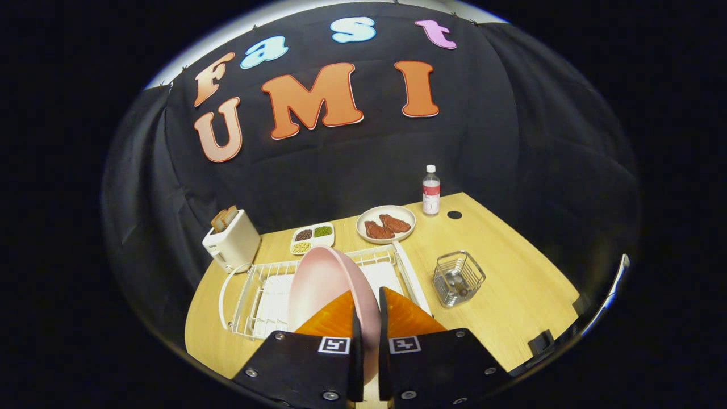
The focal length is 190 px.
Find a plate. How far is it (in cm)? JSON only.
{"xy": [397, 212], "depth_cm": 65.5}
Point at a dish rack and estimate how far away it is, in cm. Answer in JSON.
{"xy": [266, 287], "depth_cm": 40.8}
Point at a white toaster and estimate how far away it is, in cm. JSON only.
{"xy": [230, 245], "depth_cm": 42.0}
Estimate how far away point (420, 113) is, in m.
0.589
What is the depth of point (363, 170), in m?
0.691
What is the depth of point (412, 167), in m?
0.706
